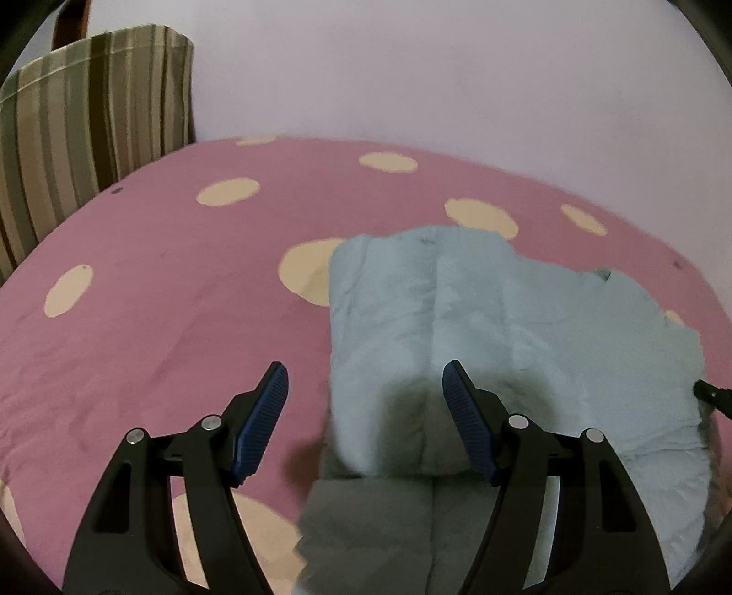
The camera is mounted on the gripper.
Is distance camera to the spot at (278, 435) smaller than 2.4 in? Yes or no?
No
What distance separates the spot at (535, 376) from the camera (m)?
The spot at (535, 376) sits about 0.171 m away.
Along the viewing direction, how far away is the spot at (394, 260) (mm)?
I'd say 228 mm.
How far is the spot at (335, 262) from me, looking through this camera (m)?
About 0.234 m.
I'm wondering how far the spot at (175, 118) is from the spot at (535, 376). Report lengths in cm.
It's about 102.3 cm.
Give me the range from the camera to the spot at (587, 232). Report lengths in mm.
It's 370 mm away.
